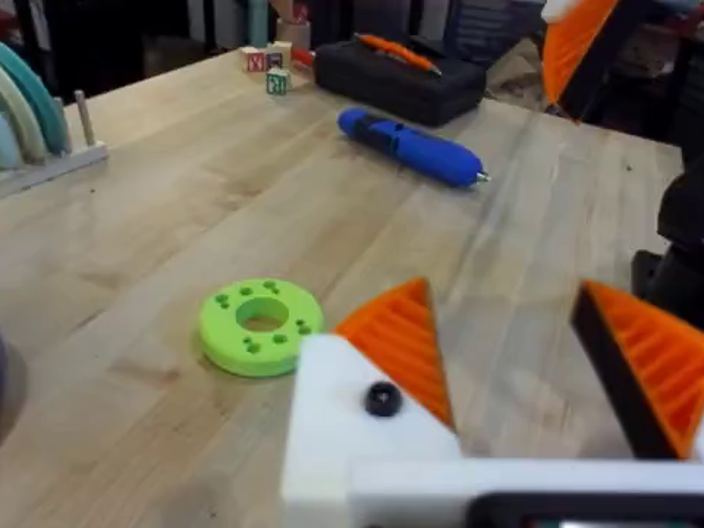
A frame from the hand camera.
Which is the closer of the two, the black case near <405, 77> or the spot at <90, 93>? Between the black case near <405, 77> and the spot at <90, 93>, the lens is nearest to the black case near <405, 77>.
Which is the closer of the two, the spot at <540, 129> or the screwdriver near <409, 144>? Between the spot at <540, 129> and the screwdriver near <409, 144>, the lens is nearest to the screwdriver near <409, 144>.
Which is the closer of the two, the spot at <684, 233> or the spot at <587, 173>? Between the spot at <684, 233> and the spot at <587, 173>, the lens is nearest to the spot at <684, 233>.
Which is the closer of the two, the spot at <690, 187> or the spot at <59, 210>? Between the spot at <690, 187> and the spot at <59, 210>, the lens is nearest to the spot at <690, 187>.
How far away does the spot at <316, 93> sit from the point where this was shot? In camera coordinates, the spot at <316, 93> has a depth of 84.7 cm.
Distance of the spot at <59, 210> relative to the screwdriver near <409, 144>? The screwdriver near <409, 144> and the spot at <59, 210> sit about 37.4 cm from each other.
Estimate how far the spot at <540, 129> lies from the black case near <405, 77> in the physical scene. The spot at <540, 129> lies at a distance from the black case near <405, 77> of about 23.3 cm.
